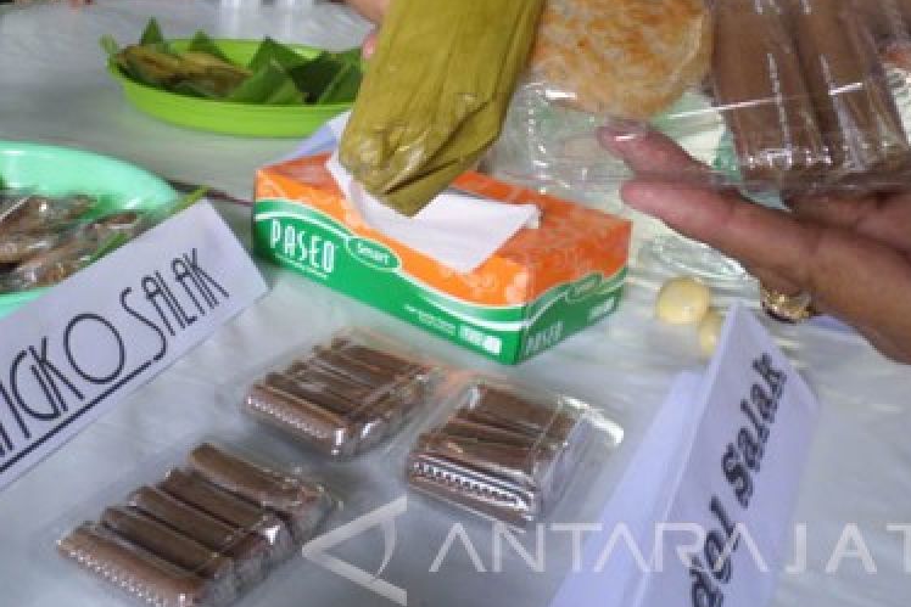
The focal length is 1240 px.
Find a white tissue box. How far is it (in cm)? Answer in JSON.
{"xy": [435, 292], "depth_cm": 63.8}
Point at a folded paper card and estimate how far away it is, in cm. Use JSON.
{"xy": [4, 400], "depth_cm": 51.4}
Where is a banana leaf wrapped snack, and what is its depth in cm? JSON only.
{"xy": [446, 50], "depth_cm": 53.1}
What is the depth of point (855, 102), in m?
0.558
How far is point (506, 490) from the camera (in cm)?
50.7
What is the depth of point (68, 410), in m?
0.537
